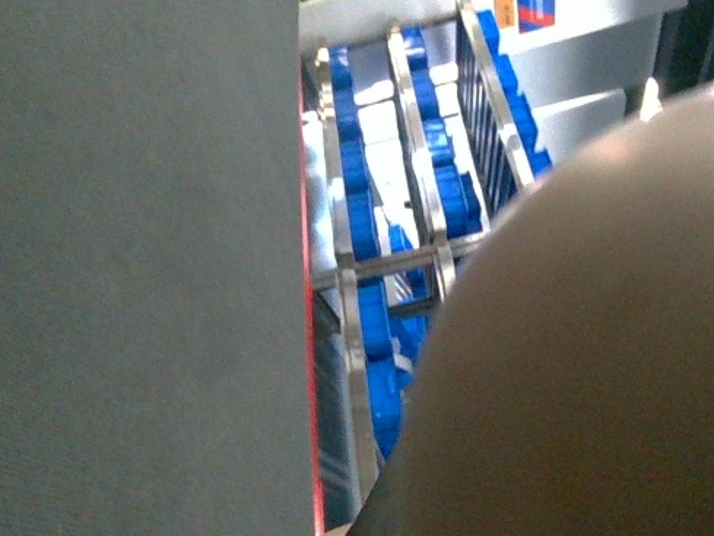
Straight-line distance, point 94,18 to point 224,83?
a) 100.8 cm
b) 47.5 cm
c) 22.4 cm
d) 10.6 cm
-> c)
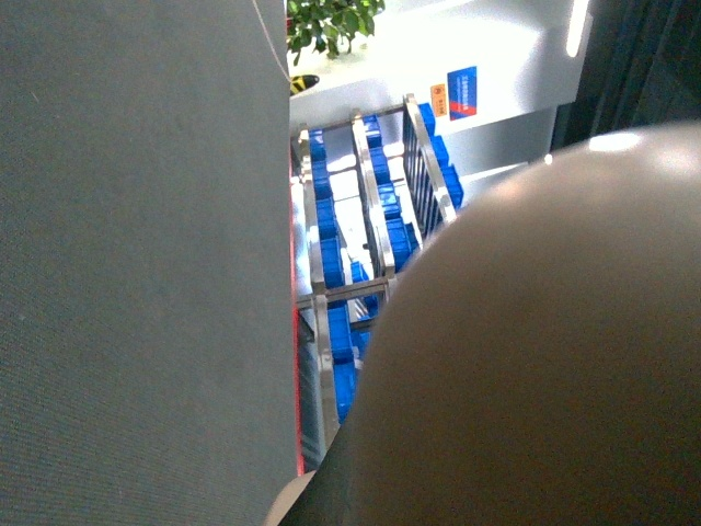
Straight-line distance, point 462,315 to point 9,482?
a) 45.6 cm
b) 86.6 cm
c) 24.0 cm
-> c)
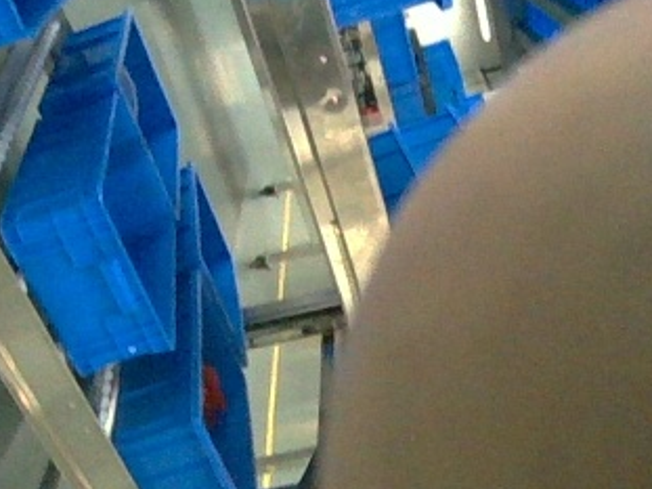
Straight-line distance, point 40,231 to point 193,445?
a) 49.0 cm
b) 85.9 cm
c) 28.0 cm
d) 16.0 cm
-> a)
